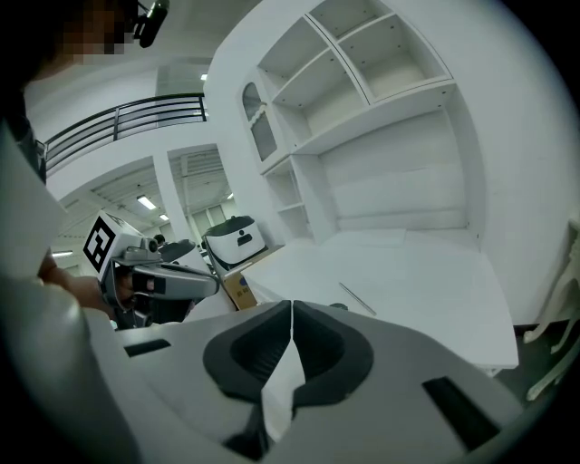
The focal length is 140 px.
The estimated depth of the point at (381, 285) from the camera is 32.4 cm.
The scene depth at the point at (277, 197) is 88.6 cm.
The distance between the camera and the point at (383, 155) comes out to 52.2 cm.
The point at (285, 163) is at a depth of 68.9 cm.
